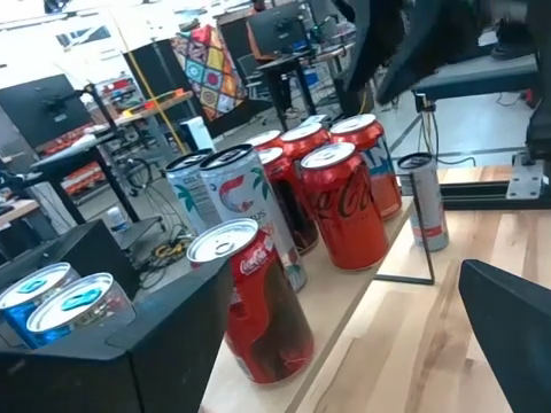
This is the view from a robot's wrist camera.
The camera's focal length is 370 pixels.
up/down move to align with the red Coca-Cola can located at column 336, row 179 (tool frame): down 37 millimetres
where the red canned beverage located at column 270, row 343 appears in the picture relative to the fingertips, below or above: below
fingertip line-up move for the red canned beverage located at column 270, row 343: left 42 millimetres / down 129 millimetres
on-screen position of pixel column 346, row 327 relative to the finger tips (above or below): below
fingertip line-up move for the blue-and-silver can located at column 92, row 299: left 146 millimetres / down 73 millimetres
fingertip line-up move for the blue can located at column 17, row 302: left 216 millimetres / down 92 millimetres
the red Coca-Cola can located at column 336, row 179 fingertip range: 244 millimetres
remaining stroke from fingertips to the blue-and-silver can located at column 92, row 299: 96 millimetres
